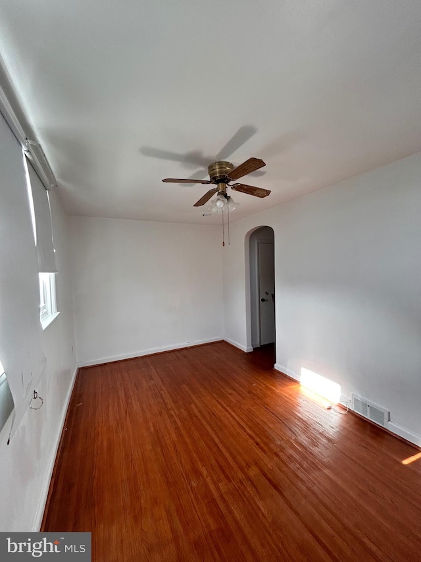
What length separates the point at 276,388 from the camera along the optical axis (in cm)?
291

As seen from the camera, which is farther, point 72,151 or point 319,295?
point 319,295

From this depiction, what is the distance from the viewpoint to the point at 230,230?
4371mm

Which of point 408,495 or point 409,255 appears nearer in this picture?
point 408,495

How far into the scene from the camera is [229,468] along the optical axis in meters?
1.74

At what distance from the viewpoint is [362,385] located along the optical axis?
231 centimetres

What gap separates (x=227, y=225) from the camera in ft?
14.7

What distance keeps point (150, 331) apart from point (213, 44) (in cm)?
397

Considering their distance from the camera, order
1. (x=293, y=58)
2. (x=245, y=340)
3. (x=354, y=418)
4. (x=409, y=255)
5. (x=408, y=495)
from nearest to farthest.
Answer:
(x=293, y=58)
(x=408, y=495)
(x=409, y=255)
(x=354, y=418)
(x=245, y=340)

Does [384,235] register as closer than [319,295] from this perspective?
Yes

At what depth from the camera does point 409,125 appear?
147cm

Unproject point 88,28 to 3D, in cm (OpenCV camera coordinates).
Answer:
(-46, -95, 83)

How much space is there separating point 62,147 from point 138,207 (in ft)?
5.09

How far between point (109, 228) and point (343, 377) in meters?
4.00

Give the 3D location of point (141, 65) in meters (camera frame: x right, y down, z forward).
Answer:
(-0.31, -0.97, 0.99)

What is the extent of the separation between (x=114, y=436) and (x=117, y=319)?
2.07m

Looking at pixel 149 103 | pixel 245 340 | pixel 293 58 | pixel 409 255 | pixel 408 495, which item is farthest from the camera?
pixel 245 340

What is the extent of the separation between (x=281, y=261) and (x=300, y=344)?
1205 millimetres

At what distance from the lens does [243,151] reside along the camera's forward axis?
174cm

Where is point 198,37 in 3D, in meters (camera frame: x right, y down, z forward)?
(-0.05, -0.97, 0.88)

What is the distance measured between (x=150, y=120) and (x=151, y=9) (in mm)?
605

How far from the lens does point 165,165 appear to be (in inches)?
75.7

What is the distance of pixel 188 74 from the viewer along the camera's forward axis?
1039mm
